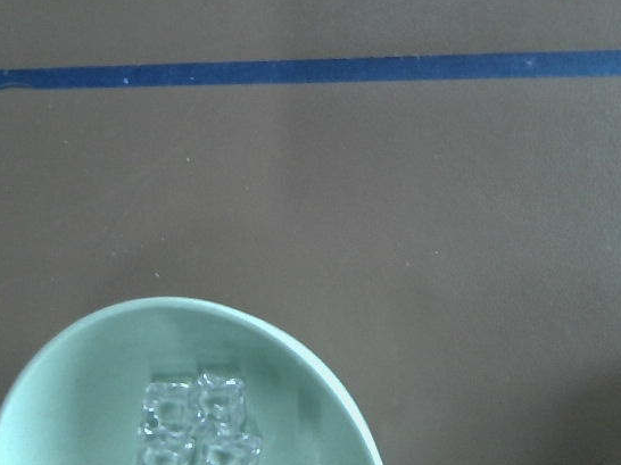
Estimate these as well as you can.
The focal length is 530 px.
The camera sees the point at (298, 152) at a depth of 21.9cm.
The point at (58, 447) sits 19.8cm from the camera.
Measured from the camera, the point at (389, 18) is 21.7cm away.
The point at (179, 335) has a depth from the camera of 20.4cm.
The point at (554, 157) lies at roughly 20.4cm from the camera.
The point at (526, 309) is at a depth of 20.1cm.
